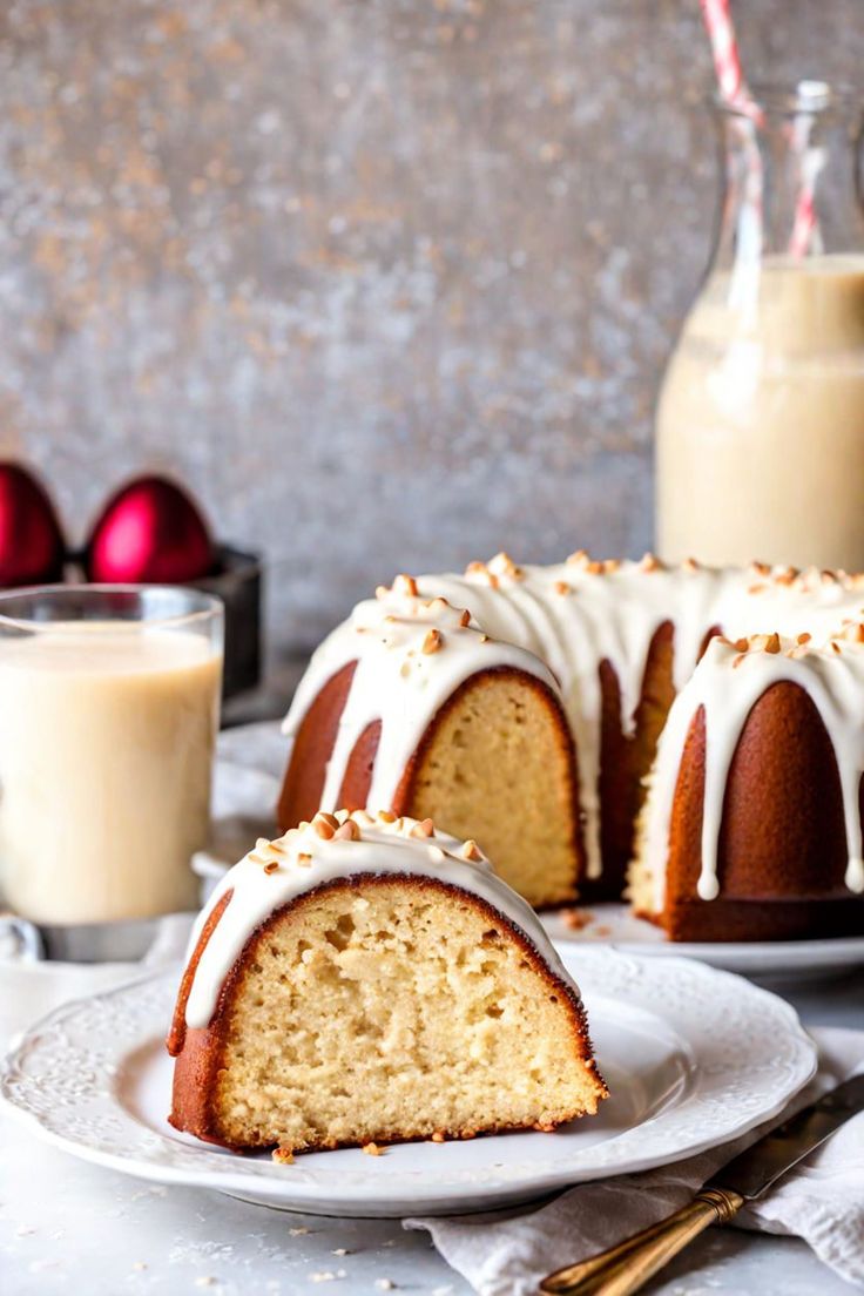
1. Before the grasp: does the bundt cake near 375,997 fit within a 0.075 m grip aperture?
Nope
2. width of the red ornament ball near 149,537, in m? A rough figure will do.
0.05
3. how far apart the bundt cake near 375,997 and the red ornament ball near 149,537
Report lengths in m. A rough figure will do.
0.47
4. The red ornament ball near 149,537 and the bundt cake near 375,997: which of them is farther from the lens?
red ornament ball
